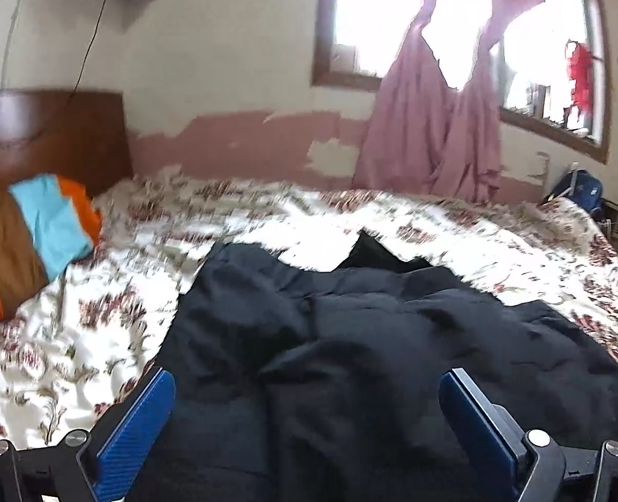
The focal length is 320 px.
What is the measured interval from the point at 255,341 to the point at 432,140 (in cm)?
127.3

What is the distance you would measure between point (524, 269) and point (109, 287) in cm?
87.4

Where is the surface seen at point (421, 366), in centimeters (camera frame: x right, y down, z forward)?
(7.7, 7.8, 19.8)

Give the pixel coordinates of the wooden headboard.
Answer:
(2, 137)

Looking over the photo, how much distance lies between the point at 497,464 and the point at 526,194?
66.59 inches

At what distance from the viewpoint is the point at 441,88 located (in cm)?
116.5

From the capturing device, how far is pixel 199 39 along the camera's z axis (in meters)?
1.123

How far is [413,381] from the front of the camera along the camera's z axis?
0.611 feet

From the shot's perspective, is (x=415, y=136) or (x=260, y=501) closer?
(x=260, y=501)

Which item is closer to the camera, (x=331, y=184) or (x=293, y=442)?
(x=293, y=442)

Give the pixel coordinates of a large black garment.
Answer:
(364,360)

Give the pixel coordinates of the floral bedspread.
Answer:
(28, 360)

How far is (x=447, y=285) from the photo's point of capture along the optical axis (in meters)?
0.289

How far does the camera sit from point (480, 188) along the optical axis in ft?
4.203

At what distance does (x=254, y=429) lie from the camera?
0.166 m

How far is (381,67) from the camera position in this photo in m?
1.215

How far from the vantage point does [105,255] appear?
691 millimetres

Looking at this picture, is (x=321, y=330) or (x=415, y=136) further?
(x=415, y=136)

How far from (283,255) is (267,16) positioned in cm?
116.7

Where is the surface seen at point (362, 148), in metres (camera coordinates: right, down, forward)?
(0.228, -0.440, 1.297)
